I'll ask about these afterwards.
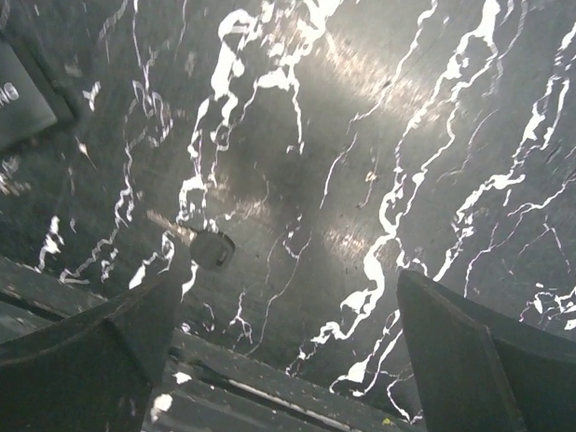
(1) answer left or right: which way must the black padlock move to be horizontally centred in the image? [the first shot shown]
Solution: right
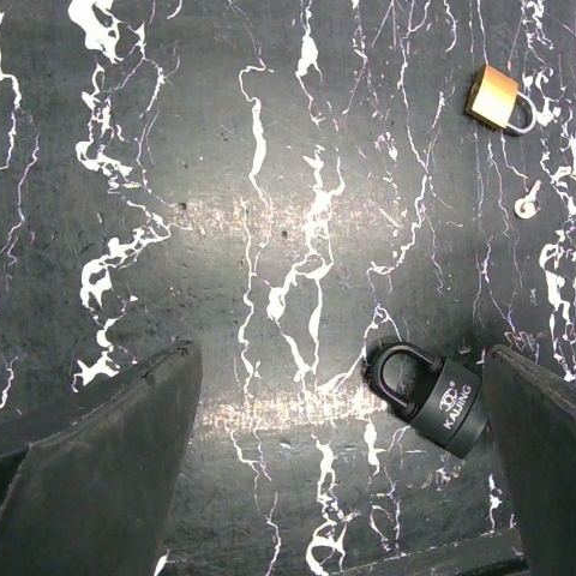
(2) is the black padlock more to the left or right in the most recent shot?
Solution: right
